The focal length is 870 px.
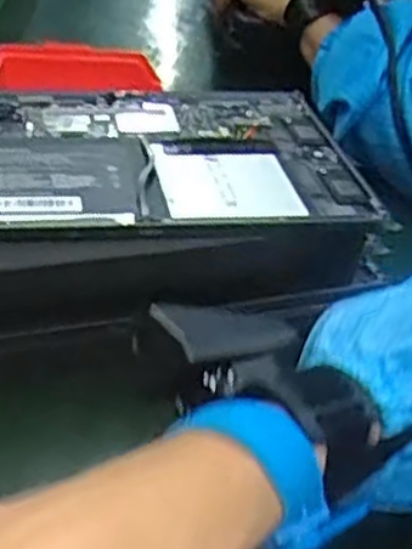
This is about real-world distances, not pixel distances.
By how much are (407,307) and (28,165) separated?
0.795 feet

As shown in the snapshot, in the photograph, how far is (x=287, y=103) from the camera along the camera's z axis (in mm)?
592

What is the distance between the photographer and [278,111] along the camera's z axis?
1.933 ft

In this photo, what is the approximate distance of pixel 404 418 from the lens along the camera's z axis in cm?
30.9

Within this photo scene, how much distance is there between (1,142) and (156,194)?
0.106m

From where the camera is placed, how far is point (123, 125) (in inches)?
21.47

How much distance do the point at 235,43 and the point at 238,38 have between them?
1.1cm

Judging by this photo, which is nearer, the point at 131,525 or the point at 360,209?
the point at 131,525

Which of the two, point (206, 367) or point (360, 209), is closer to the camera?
point (206, 367)

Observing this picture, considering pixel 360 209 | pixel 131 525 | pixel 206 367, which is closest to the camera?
pixel 131 525

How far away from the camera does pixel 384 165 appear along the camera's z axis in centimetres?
65.5

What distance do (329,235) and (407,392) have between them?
15.7cm

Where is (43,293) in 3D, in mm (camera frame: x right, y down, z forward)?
(-83, 10, 434)

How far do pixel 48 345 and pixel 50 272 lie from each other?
0.140 ft

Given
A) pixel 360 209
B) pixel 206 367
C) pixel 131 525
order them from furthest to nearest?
pixel 360 209, pixel 206 367, pixel 131 525

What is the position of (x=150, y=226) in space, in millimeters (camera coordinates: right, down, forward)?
(-29, -24, 438)

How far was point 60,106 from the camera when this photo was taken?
55.3 centimetres

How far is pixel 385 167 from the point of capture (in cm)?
65.4

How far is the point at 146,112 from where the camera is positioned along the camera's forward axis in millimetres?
559

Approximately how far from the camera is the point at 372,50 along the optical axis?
69.4cm

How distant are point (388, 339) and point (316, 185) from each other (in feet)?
0.638

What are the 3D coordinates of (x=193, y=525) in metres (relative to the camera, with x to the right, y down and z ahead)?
(-0.004, 0.073, 0.252)

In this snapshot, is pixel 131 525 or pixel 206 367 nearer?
pixel 131 525
